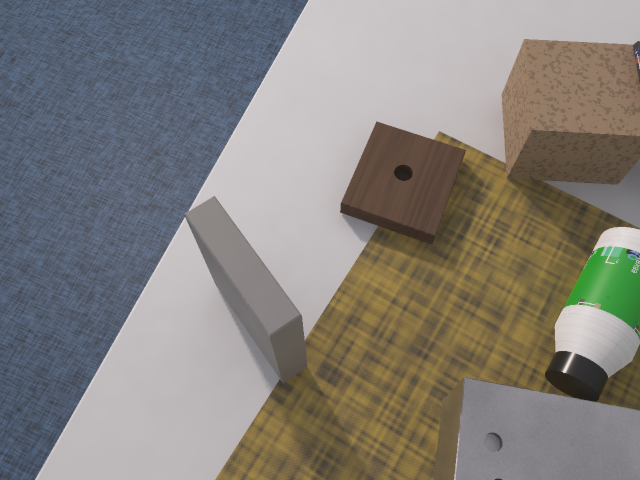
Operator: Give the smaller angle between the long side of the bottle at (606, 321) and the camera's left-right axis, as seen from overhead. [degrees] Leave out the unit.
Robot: 57
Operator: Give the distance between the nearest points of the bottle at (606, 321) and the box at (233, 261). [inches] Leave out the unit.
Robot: 5.3
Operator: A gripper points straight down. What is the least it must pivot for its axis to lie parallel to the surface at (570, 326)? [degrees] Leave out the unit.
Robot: 31
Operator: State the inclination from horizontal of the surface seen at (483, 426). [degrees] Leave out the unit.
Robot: 0
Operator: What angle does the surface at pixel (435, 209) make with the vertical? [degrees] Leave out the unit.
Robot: 90
